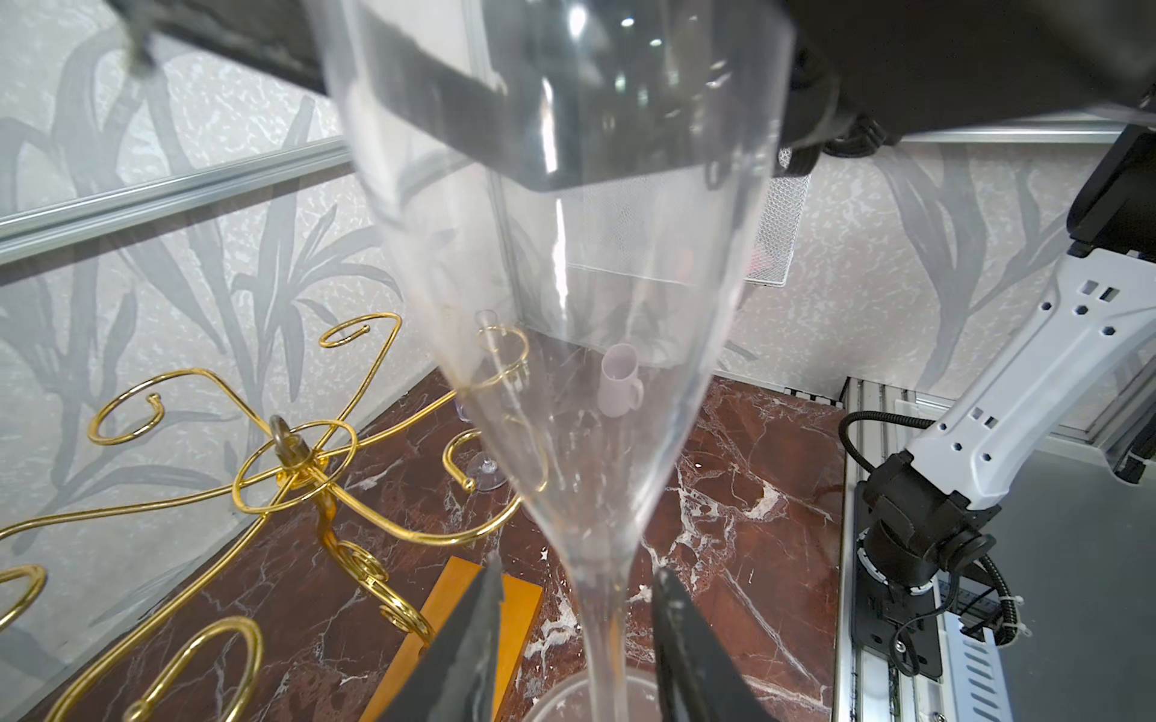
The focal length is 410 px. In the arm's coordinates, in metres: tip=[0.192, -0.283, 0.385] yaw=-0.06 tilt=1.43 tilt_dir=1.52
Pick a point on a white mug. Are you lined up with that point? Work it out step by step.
White mug: at (620, 387)
Going straight down, the gripper lands at: (572, 593)
Gap right in the picture ≈ 0.013 m
Gap up in the picture ≈ 0.008 m
Picture right, in the arm's axes = (cos(yaw), sin(yaw)) = (cos(-0.06), sin(-0.06)) = (0.998, -0.060)
Picture up, in the arm's axes = (-sin(yaw), cos(yaw)) = (0.060, 0.998)
Move = gap right × picture right + gap up × picture up = 0.013 × (0.998, -0.060) + 0.008 × (0.060, 0.998) = (0.013, 0.007) m
Target = tip + move = (0.192, -0.283) + (0.013, 0.007) = (0.205, -0.276) m
Distance to move = √(0.013² + 0.007²) = 0.015 m
Lined up (within 0.02 m)? 0.015 < 0.02, so yes
